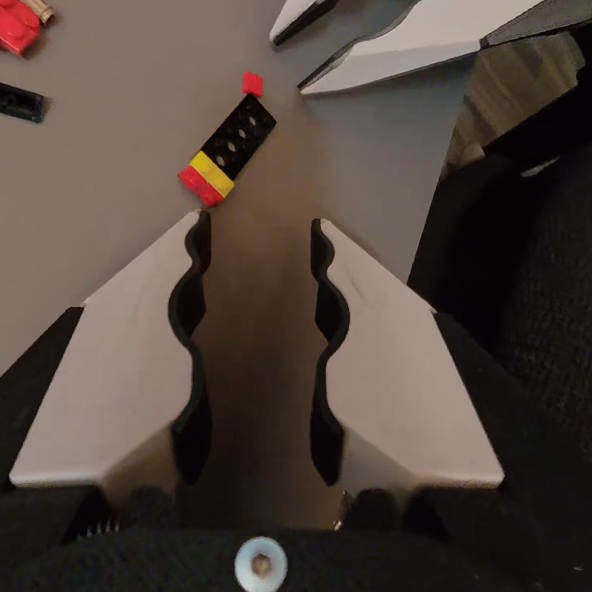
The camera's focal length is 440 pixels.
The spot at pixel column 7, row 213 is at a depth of 11 centimetres.
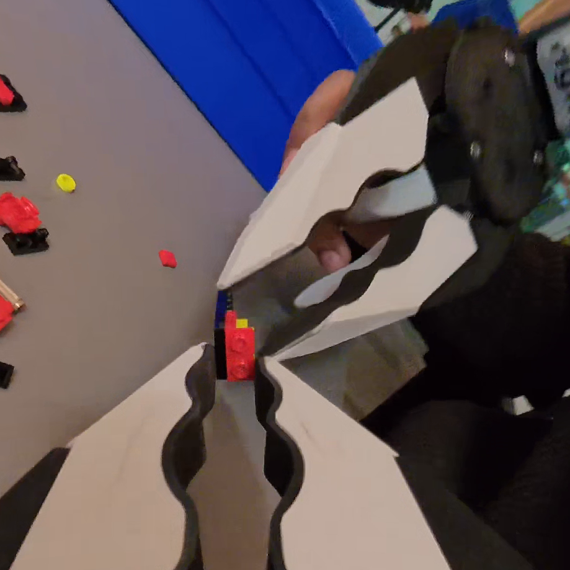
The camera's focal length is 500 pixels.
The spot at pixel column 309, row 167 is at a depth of 17 centimetres.
